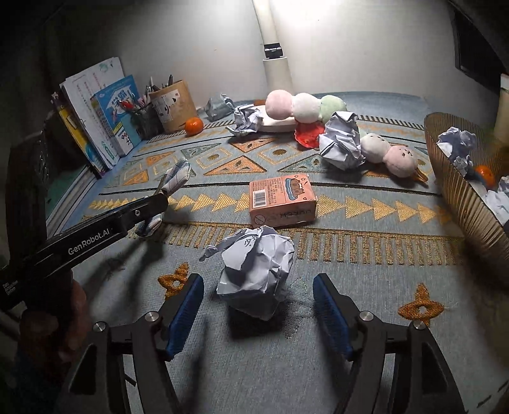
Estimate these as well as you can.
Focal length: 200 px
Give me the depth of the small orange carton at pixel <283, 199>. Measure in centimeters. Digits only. 16.2
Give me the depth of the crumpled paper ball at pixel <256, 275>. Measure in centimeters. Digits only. 10.1
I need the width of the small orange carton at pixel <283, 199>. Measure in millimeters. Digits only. 56
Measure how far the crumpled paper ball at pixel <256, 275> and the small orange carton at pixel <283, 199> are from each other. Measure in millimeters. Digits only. 81
